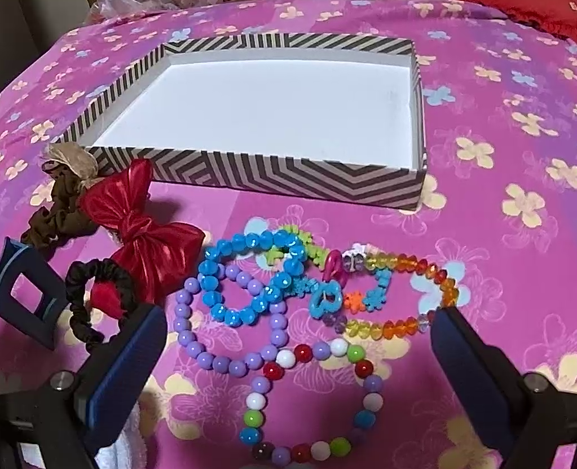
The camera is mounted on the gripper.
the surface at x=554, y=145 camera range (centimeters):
24.7
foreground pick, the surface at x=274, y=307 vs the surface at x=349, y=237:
surface at x=274, y=307
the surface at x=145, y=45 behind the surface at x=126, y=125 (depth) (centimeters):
18.9
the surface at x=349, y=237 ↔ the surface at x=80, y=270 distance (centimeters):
17.0
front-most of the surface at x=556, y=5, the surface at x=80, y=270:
surface at x=80, y=270
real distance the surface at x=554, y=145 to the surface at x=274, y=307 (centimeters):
29.1
